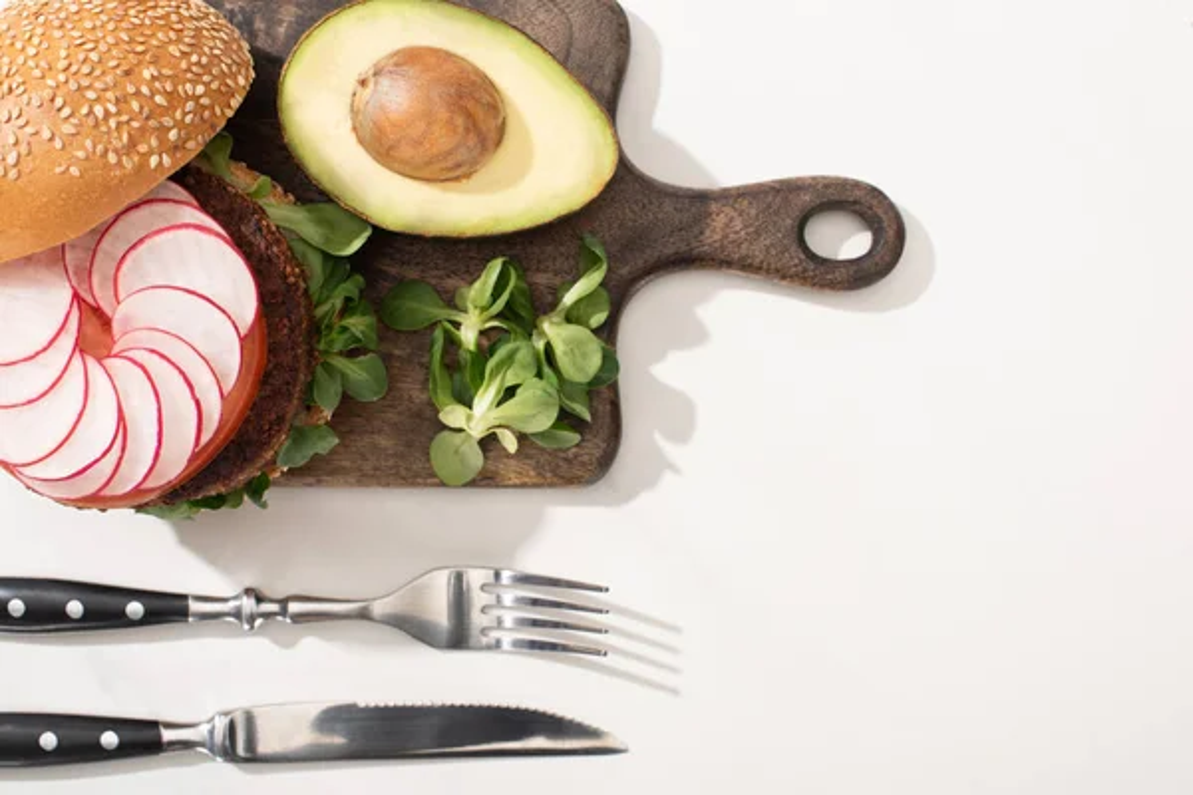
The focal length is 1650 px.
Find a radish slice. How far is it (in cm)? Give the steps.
Location: (191, 269)
Opposite edges: (126, 253), (255, 289)
Size in pixels = sqrt((255 - 126)**2 + (289 - 253)**2) = 134 px
Actual size ~ 3.7 cm
Distance from the camera = focal length * actual size / size in pixels = 1650 * 3.7 / 134 = 45.6 cm
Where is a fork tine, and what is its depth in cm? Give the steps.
Location: (547, 581)
Opposite edges: (498, 575), (607, 589)
Size in pixels = sqrt((607 - 498)**2 + (589 - 575)**2) = 110 px
Actual size ~ 3.4 cm
Distance from the camera = focal length * actual size / size in pixels = 1650 * 3.4 / 110 = 51.0 cm
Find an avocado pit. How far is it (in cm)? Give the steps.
Location: (428, 114)
Opposite edges: (352, 94), (504, 136)
Size in pixels = sqrt((504 - 352)**2 + (136 - 94)**2) = 158 px
Actual size ~ 4.4 cm
Distance from the camera = focal length * actual size / size in pixels = 1650 * 4.4 / 158 = 45.9 cm
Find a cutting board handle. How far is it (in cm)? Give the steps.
Location: (782, 231)
Opposite edges: (657, 215), (905, 235)
Size in pixels = sqrt((905 - 657)**2 + (235 - 215)**2) = 249 px
Actual size ~ 7.7 cm
Distance from the camera = focal length * actual size / size in pixels = 1650 * 7.7 / 249 = 51.0 cm
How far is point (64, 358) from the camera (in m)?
0.45
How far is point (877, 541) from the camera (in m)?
0.53
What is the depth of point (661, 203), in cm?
51.3
